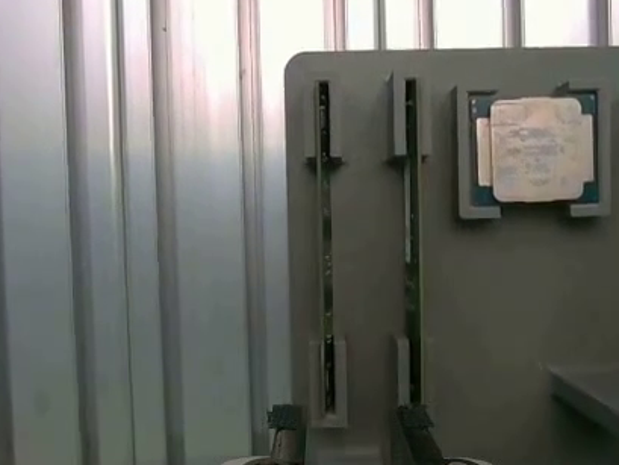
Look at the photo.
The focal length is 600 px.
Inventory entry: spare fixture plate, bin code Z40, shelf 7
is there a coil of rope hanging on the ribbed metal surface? No, there's no rope on the ribbed metal surface.
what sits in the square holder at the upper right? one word CPU
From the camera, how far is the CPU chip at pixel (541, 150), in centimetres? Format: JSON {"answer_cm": 24.7}
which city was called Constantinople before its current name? Istanbul was formerly called Constantinople.
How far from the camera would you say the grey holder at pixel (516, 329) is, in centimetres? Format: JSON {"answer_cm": 26.1}
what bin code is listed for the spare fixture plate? The spare fixture plate is listed under bin code Z40.
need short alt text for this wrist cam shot Grey fixture with upright boards by ribbed metal
